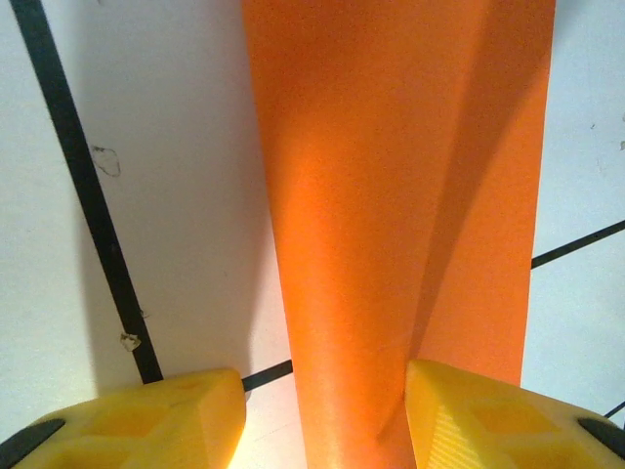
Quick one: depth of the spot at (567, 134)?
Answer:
11.8 centimeters.
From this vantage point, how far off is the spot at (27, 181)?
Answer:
6.3 centimeters.
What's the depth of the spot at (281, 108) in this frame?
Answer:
7.4 centimeters.
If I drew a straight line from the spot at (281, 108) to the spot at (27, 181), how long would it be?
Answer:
4.5 centimeters.
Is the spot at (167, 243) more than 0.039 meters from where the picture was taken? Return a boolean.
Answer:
True
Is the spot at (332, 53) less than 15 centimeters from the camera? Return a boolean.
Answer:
True
